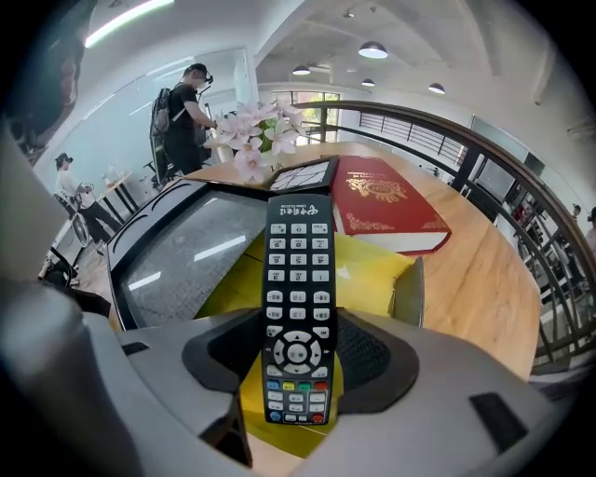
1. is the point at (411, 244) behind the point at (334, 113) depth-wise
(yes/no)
No
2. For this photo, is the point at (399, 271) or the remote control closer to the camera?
The remote control is nearer.
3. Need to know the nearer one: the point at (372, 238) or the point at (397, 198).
That's the point at (372, 238).
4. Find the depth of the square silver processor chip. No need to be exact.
I don't see the square silver processor chip anywhere in the frame.
